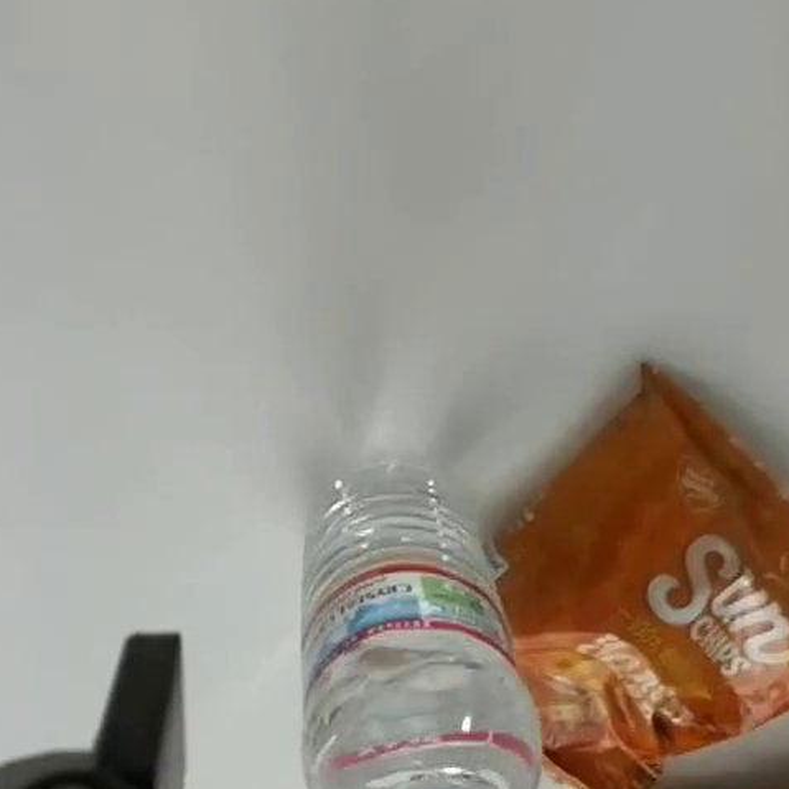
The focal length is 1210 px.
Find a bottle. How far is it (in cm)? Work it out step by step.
Pixel: (420, 743)
Endpoints: (305, 693), (527, 693)
Apparent span = 527 − 305 = 222 px
True span ≈ 5.8 cm
Depth = focal length × true span / apparent span = 1210 × 5.8 / 222 = 31.6 cm
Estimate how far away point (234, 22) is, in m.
0.38
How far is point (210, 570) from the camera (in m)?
0.46
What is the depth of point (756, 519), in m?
0.42
